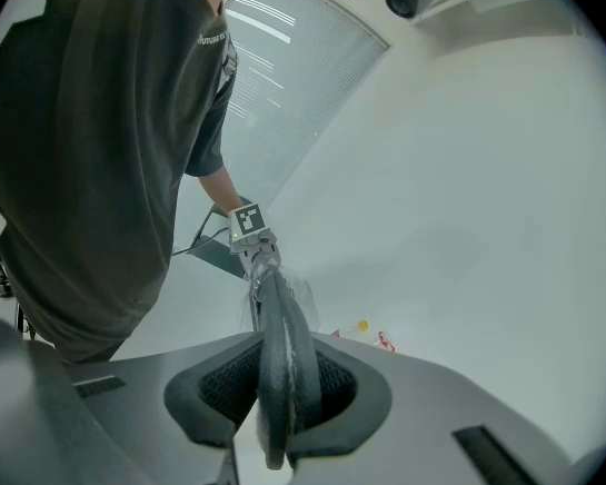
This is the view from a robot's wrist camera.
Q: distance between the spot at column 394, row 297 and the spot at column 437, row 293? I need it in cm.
11.8 centimeters

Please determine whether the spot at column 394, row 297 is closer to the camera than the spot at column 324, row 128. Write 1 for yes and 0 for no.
1

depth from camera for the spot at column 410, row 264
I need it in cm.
44.1 centimeters

